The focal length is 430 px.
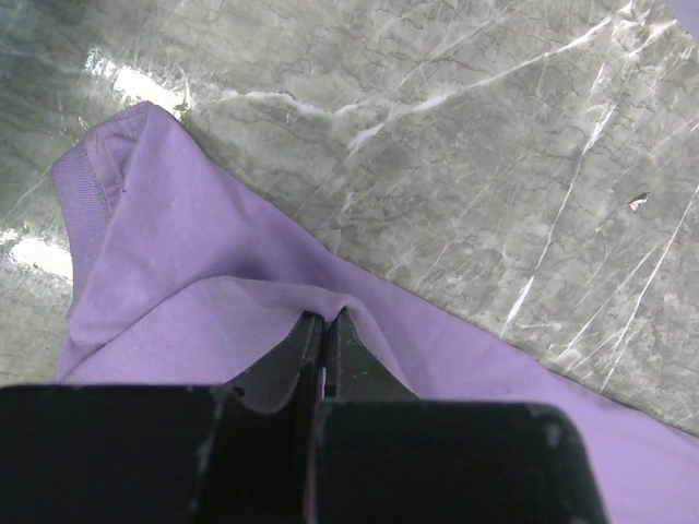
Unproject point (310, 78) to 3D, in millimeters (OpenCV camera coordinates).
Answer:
(-17, -87, 197)

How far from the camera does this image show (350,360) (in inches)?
3.73

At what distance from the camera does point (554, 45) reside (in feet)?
0.74

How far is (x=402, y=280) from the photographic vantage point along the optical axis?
24.1cm

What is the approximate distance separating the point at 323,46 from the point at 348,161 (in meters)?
0.05

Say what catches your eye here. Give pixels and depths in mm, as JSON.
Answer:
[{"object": "purple cloth", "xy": [220, 295], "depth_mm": 208}]

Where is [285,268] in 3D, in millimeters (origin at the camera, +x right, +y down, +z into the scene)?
(-31, 2, 214)

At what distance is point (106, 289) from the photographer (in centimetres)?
18.8

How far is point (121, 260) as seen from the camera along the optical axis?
0.616 ft

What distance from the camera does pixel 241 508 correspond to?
46 millimetres

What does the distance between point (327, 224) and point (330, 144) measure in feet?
0.13

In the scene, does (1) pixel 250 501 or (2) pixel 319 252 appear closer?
(1) pixel 250 501

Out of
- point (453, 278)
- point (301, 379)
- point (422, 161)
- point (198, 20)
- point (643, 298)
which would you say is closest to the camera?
point (301, 379)

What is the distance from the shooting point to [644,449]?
346mm

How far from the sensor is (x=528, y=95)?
0.23 m

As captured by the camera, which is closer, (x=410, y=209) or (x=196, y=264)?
(x=196, y=264)

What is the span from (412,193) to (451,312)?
0.08 metres

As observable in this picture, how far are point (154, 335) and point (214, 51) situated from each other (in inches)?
5.18
